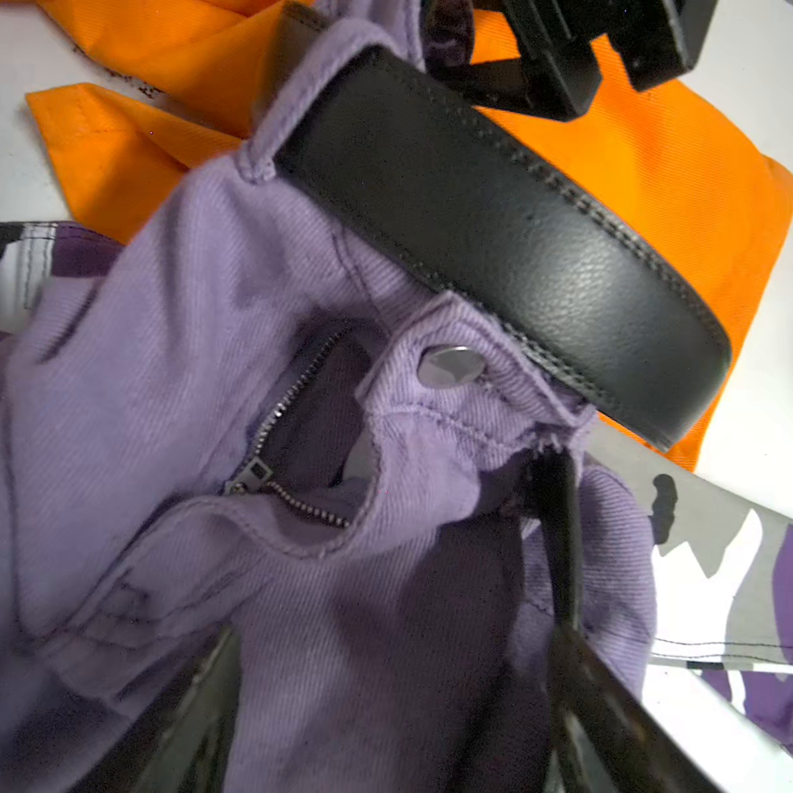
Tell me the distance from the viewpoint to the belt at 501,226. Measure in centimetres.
About 8.0 cm.

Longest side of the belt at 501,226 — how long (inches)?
It measures roughly 3.9 in.

